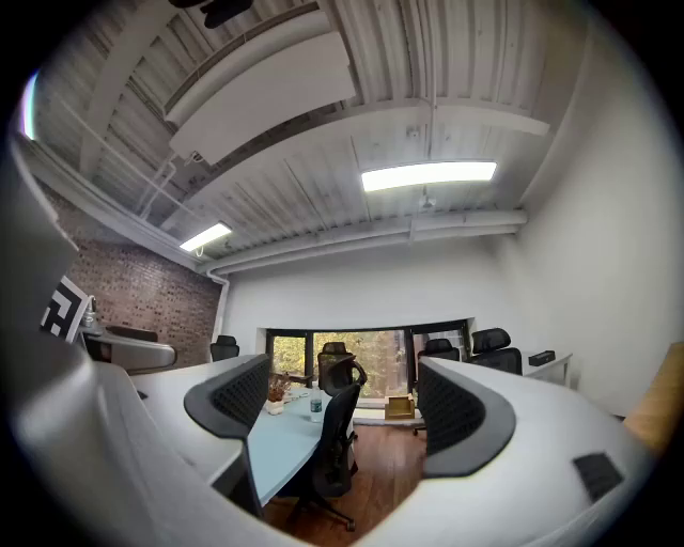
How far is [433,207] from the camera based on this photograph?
2.078 m

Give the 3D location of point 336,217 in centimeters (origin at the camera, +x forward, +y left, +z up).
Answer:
(237.0, 12.0, 88.0)

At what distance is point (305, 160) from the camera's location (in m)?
1.480

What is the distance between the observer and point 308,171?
1.612m

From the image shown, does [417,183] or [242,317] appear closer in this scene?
[417,183]

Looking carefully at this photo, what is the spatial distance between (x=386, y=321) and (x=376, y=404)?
140.3cm

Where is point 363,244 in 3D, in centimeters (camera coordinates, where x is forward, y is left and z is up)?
(209.2, -26.2, 40.9)

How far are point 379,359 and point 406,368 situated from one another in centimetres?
44.7

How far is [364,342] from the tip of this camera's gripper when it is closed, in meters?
2.671

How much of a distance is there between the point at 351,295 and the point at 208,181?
2.465m

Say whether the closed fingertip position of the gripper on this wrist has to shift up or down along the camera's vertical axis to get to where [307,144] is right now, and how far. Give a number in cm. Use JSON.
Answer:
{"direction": "up", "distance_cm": 117.9}

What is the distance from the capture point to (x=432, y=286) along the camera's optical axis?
2.202 m

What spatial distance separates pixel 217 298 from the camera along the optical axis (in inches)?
129.96

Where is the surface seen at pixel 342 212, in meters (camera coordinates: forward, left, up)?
(2.270, 0.022, 0.925)

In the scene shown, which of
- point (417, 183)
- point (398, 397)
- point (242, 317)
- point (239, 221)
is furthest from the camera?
point (242, 317)

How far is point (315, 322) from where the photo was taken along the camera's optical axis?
2570 mm

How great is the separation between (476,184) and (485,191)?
0.257 metres

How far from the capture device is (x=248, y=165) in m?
1.256

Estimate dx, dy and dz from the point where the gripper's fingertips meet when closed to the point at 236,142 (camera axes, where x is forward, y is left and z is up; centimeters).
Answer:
(84.0, 86.9, 113.7)

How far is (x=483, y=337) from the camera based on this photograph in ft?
3.123

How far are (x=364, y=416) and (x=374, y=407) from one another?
36.1 centimetres

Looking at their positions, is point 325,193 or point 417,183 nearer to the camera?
point 417,183

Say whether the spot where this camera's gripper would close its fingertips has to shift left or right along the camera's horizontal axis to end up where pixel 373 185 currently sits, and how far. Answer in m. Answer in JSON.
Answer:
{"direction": "right", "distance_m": 0.239}

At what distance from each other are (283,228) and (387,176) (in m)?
1.987

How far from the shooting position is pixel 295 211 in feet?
7.214

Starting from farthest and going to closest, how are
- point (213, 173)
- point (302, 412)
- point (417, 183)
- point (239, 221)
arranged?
point (239, 221)
point (213, 173)
point (417, 183)
point (302, 412)

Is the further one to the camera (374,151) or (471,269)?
(471,269)
